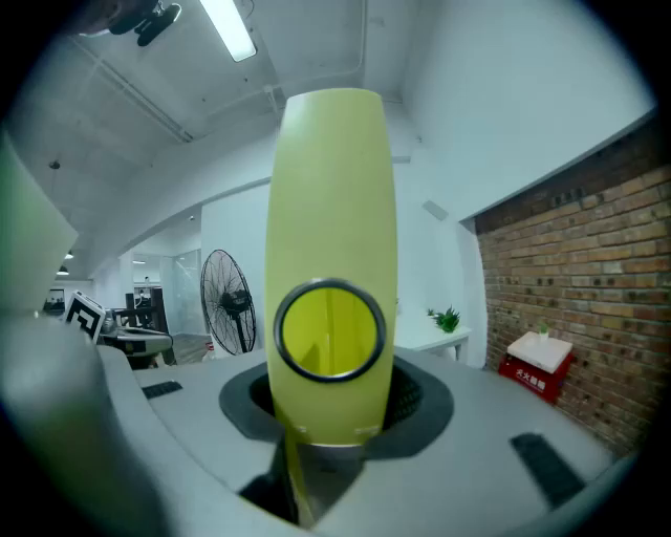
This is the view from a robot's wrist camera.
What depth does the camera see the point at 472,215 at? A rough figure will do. 921 mm.
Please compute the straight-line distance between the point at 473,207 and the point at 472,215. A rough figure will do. 64 mm.
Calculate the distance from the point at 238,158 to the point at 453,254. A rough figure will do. 2291 mm.
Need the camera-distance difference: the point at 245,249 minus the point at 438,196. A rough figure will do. 239 mm.
